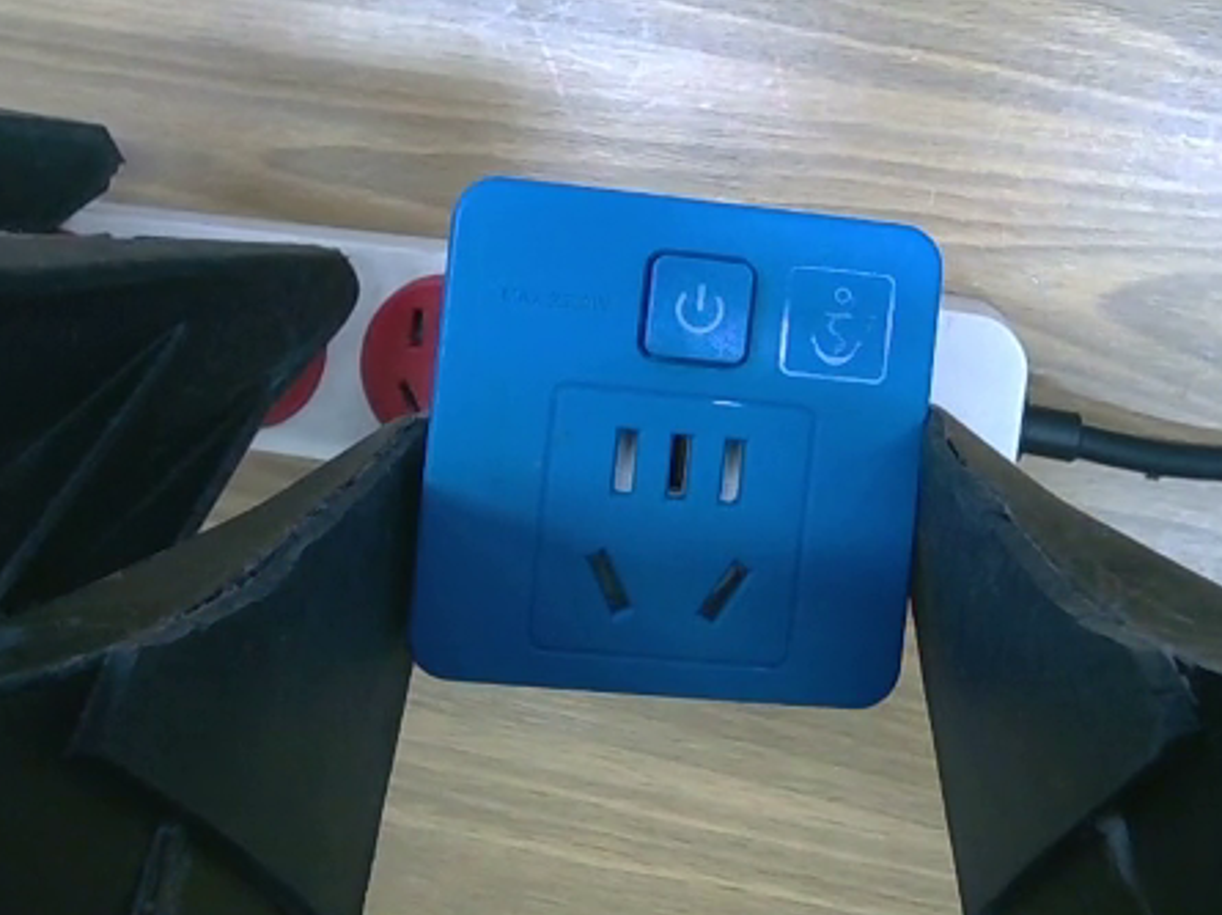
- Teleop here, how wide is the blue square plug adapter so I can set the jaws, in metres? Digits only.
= 0.056
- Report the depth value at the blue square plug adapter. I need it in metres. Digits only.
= 0.123
